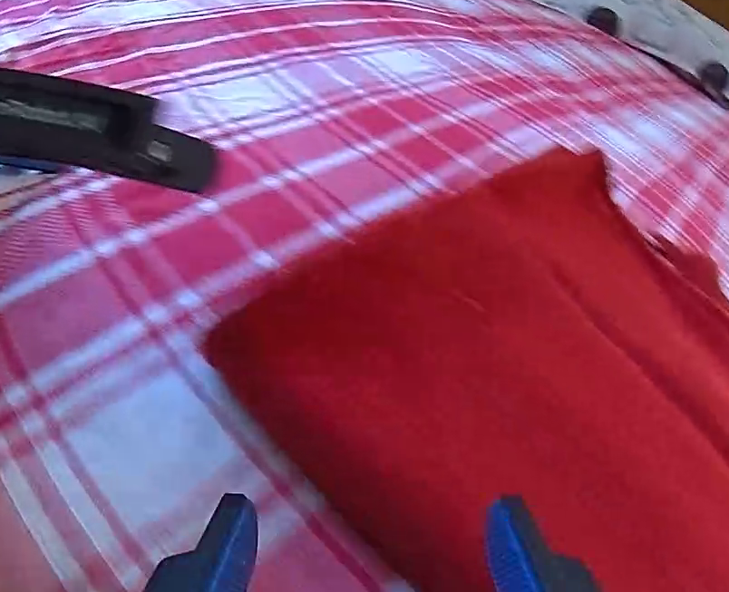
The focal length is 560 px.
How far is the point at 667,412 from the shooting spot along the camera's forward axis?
199 mm

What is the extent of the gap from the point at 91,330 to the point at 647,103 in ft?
2.545

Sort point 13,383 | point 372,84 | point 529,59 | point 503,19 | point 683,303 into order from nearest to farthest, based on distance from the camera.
point 13,383 < point 683,303 < point 372,84 < point 529,59 < point 503,19

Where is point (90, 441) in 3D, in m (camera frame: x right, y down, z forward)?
(-0.081, 0.041, 0.145)

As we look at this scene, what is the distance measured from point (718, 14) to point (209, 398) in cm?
172.1

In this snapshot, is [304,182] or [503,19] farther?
[503,19]

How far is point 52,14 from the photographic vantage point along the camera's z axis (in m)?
0.353

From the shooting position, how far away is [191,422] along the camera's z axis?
16.2 centimetres

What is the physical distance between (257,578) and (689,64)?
1.277 metres

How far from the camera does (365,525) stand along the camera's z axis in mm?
150

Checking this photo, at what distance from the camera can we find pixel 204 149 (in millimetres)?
178

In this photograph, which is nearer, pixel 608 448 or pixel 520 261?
pixel 608 448

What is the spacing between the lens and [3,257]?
18.3 cm

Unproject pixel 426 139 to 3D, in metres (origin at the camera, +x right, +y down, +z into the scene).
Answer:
(0.039, -0.100, 0.343)

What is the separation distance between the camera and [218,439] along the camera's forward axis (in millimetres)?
161

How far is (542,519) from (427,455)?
42mm

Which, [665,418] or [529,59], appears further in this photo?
[529,59]

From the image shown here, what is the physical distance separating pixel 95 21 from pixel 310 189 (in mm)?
259

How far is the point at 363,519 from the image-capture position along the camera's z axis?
0.151m

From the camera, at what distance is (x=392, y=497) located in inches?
6.07

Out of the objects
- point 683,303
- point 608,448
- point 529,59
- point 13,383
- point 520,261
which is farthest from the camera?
point 529,59

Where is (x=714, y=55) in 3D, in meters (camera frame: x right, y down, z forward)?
(0.756, -0.554, 0.967)

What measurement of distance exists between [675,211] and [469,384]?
12.35 inches
